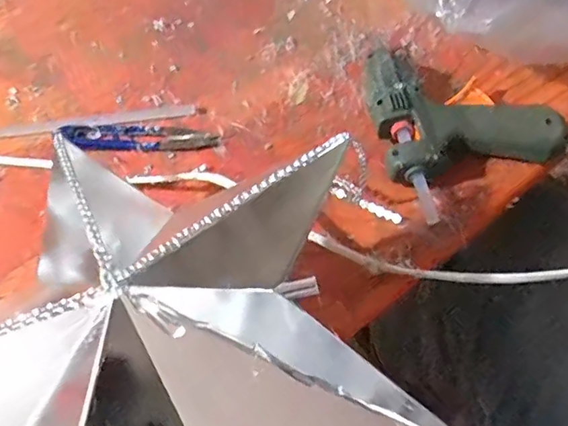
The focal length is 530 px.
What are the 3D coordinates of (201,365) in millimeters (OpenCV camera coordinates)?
(-30, 55, 190)

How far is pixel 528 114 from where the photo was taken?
0.33 meters

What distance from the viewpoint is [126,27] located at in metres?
0.45

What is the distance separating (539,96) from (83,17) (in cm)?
37.8

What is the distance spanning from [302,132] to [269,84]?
0.178 ft

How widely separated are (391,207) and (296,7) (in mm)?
212

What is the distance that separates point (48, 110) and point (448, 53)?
306mm

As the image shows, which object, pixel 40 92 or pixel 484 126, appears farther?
pixel 40 92

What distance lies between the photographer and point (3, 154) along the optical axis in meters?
0.37

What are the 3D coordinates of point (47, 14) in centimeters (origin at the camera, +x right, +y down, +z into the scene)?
(-20.9, -17.5, 46.6)

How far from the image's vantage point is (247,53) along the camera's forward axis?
0.42 meters

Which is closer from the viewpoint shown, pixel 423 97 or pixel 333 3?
pixel 423 97

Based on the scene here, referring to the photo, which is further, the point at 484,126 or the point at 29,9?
the point at 29,9

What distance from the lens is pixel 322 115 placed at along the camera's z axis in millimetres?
377

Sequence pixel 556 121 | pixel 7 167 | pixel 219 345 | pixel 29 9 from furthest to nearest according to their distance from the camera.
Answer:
pixel 29 9, pixel 7 167, pixel 556 121, pixel 219 345

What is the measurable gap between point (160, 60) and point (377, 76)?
0.18m

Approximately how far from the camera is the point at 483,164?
0.34 m

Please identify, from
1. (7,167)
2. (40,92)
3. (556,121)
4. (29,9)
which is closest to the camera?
(556,121)

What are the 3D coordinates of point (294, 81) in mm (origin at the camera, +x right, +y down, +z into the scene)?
(8, -98, 395)

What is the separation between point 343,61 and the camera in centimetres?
40.3

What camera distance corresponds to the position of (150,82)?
0.41 metres

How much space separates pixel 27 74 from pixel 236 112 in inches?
7.17

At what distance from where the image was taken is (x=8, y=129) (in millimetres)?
394
